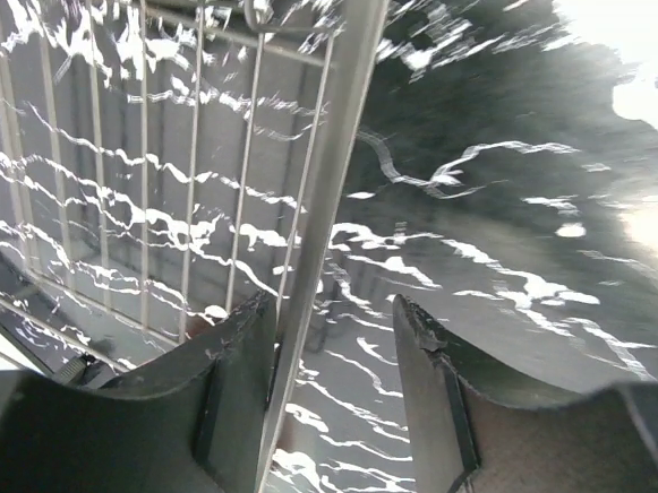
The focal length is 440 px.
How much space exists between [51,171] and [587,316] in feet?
1.09

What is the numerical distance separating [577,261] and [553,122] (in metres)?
0.06

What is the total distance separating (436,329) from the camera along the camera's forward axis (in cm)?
10.8

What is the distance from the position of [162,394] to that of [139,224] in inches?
9.76

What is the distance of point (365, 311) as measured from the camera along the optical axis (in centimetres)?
24.6

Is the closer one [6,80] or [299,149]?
[299,149]

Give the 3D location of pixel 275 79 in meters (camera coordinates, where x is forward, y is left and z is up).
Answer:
(0.210, 0.025, 0.079)

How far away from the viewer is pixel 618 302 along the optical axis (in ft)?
0.62

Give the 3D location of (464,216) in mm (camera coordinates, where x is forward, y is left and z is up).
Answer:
(201, -63, 14)

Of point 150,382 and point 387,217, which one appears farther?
point 387,217

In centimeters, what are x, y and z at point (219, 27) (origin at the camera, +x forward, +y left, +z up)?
(21.0, 5.2, 10.4)

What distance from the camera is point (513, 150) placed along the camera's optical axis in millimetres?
181

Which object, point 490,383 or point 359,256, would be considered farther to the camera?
point 359,256

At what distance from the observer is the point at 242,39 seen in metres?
0.21

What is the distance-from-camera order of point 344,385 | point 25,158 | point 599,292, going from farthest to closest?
point 25,158, point 344,385, point 599,292

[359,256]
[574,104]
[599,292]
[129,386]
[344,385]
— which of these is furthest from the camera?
[344,385]

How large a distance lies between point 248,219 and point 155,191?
65 millimetres

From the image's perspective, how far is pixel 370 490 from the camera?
1.014ft

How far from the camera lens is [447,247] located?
0.691 ft

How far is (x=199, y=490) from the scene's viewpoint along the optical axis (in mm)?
71

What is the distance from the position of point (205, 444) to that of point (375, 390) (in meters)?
0.21

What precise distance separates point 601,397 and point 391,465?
28.3 cm

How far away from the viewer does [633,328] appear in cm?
19.2
